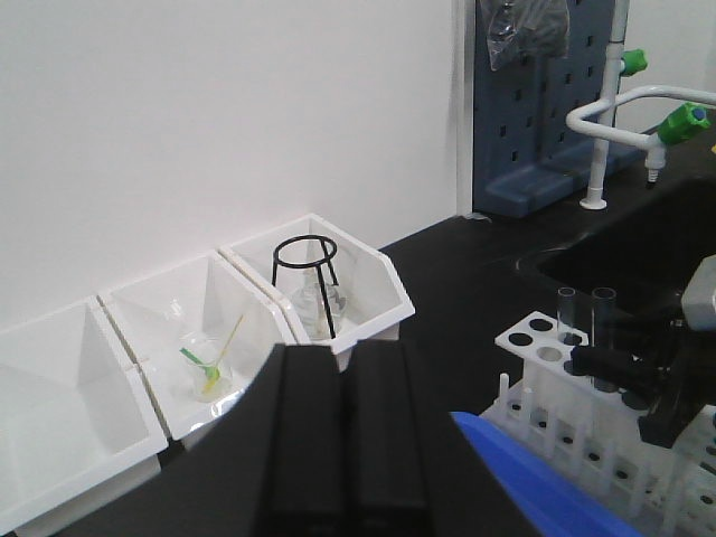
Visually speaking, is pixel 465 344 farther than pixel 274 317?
Yes

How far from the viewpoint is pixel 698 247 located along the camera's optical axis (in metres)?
1.090

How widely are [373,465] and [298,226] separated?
739mm

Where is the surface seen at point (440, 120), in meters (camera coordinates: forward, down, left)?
(0.922, -0.213, -0.153)

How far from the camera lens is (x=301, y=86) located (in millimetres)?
751

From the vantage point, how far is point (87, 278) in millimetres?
671

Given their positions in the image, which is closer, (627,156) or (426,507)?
(426,507)

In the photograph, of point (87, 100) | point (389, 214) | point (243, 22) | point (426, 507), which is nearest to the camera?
point (426, 507)

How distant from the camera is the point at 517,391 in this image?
1.923ft

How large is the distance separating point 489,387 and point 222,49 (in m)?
0.510

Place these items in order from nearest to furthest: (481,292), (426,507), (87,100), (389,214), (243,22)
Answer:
(426,507)
(87,100)
(243,22)
(481,292)
(389,214)

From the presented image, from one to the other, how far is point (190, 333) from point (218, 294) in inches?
2.88

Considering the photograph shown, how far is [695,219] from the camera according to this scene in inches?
42.95

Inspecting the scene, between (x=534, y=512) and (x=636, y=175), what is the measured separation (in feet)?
2.668

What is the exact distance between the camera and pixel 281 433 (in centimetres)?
8.9

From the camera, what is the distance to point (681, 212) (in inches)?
41.89

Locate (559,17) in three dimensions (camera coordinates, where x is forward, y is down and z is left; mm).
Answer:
(864, -358, -327)

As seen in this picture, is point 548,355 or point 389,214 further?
point 389,214

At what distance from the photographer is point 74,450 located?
60.2 cm

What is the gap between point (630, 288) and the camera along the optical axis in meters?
1.009

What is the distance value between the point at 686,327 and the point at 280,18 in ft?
1.840

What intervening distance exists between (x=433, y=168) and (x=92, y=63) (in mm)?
556

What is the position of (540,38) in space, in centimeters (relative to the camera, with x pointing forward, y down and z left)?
(86.5, -32.5, -29.8)
